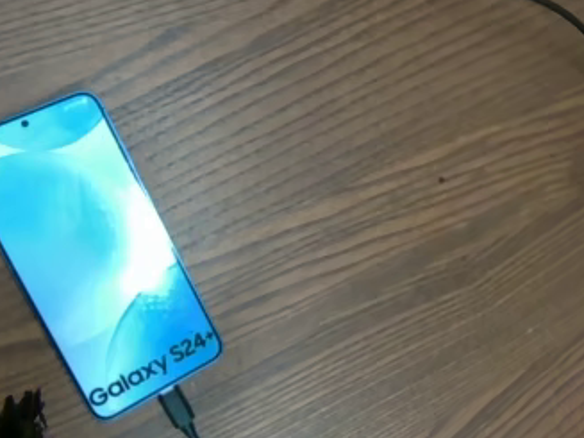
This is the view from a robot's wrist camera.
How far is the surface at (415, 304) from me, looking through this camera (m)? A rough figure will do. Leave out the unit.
0.36
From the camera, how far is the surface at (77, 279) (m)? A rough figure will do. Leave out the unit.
0.30
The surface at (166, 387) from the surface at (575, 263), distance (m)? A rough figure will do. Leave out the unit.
0.29
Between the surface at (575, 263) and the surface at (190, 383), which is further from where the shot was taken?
surface at (575, 263)
